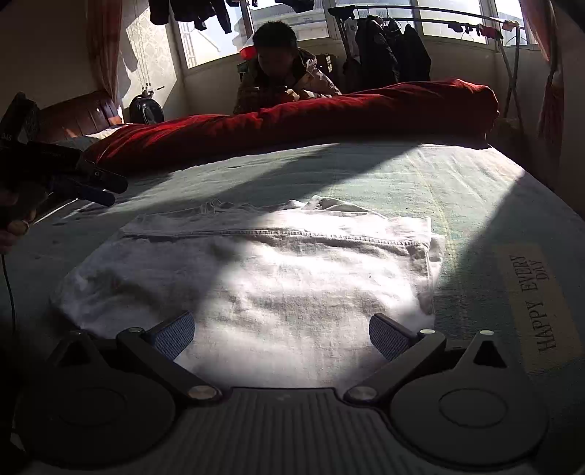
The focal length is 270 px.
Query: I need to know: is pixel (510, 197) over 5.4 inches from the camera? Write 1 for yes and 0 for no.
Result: 1
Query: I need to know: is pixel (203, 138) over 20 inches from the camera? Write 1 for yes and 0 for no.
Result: 1
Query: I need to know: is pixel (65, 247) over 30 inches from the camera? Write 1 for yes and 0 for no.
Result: 0
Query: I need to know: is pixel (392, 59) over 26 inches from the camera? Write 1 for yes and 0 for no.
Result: 1
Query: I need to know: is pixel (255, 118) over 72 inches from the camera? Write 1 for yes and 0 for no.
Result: 0
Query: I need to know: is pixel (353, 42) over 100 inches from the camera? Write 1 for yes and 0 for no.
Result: 0
